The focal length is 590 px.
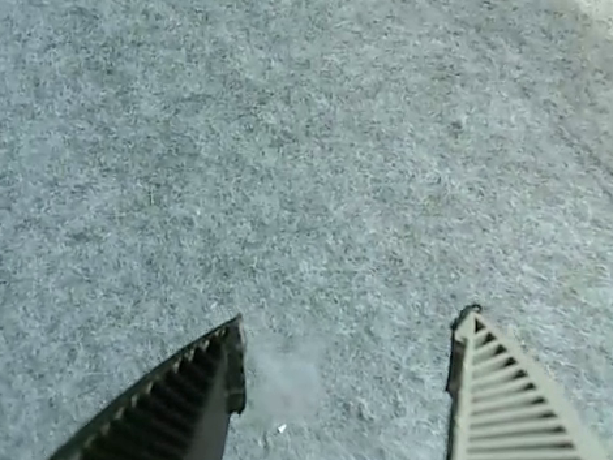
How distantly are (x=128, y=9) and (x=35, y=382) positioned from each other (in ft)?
0.490

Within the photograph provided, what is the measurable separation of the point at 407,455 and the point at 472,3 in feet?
0.602

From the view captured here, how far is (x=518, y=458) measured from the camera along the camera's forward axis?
8.7 centimetres

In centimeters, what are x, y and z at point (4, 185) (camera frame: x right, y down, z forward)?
(-10.6, -1.6, 20.3)

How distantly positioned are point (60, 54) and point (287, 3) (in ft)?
0.306

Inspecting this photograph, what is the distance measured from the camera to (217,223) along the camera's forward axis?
0.205 m

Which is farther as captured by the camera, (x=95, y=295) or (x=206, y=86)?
(x=206, y=86)

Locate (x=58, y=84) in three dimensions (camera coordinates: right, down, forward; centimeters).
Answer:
(-9.4, -5.6, 22.2)

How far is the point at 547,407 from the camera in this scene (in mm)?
96

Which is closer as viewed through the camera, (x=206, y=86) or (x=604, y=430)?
(x=604, y=430)

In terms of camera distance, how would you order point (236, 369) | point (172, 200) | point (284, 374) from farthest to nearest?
point (172, 200) → point (284, 374) → point (236, 369)

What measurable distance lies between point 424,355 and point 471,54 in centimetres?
12.5

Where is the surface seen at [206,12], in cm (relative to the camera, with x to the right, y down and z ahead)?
(-4.1, -8.9, 24.1)

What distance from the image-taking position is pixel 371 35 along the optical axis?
0.243 meters

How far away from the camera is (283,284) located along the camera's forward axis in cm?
19.8

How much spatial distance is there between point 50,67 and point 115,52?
2.5 cm

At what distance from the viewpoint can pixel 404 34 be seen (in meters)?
0.245

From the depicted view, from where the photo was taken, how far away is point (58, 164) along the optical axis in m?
0.208

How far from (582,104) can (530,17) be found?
0.147ft

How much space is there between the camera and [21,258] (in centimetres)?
19.4

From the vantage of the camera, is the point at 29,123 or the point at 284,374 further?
the point at 29,123

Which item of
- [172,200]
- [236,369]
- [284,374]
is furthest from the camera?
[172,200]

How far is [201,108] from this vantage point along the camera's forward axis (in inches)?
8.79
